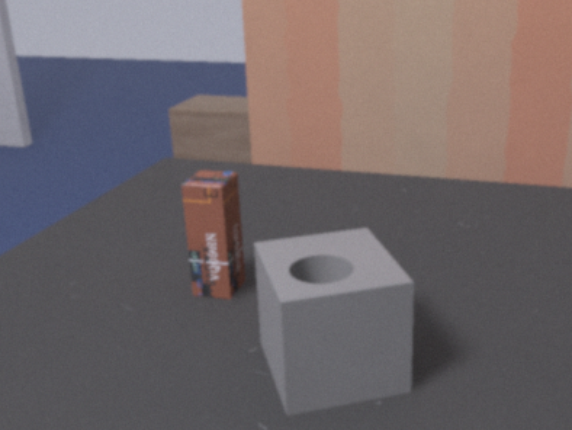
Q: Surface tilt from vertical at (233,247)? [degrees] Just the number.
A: 1
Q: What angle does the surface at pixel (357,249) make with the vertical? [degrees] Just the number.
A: 90
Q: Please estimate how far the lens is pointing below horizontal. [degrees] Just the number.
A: 22
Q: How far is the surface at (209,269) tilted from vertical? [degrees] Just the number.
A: 0
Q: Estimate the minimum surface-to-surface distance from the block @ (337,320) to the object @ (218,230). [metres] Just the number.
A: 0.049
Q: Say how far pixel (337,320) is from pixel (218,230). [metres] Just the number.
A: 0.117
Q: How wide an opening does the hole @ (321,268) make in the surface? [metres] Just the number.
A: 0.029
